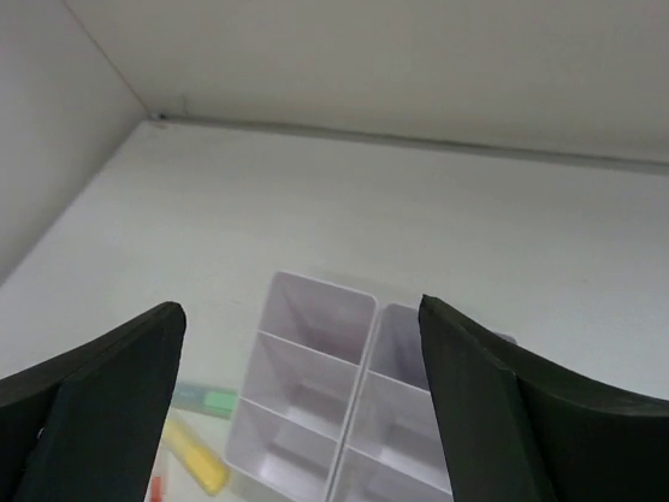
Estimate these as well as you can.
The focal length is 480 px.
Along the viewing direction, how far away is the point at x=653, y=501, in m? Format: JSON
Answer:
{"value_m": 0.052}
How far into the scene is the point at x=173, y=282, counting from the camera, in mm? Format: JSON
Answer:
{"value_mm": 594}
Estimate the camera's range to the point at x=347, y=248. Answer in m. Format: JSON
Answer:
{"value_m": 0.550}
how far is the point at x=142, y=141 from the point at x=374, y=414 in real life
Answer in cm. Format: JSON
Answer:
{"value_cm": 65.1}
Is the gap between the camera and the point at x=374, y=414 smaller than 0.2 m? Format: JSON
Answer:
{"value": false}
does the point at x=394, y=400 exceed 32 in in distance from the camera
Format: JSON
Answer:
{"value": false}
